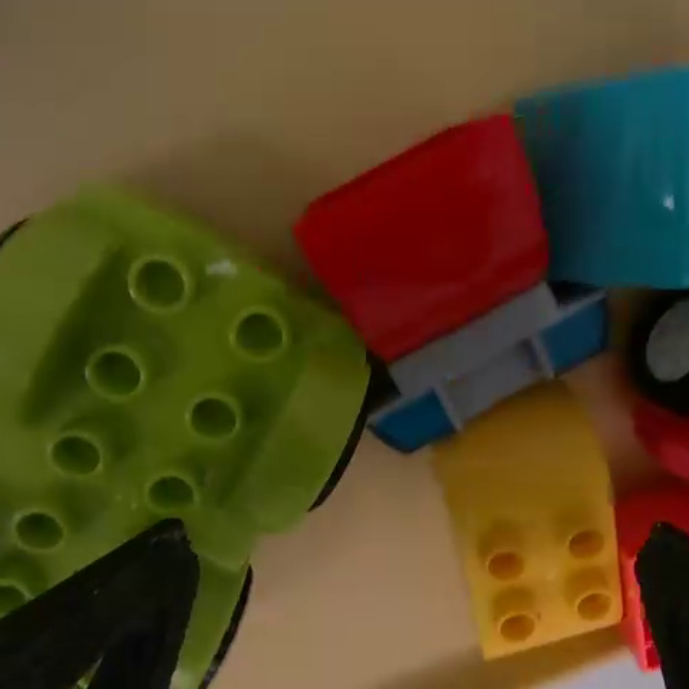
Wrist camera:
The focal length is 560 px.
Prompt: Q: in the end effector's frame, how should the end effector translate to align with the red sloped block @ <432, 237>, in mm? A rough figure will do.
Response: For a straight-on approach to the red sloped block @ <432, 237>, shift the end effector 3 millimeters to the right and 51 millimeters up.

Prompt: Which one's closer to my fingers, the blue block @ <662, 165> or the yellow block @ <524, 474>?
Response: Comparing the blue block @ <662, 165> with the yellow block @ <524, 474>, the fingertips are nearer to the yellow block.

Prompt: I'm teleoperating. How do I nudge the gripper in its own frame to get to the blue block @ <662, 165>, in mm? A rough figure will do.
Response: Measured from the fingertips in the gripper's own frame, the blue block @ <662, 165> lies 36 millimeters to the right, 61 millimeters up and 14 millimeters forward.

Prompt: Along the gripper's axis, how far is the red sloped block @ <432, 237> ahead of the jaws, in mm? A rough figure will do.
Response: Counting only the direction the gripper points, the red sloped block @ <432, 237> is ahead of the jaw tips by 10 millimeters.

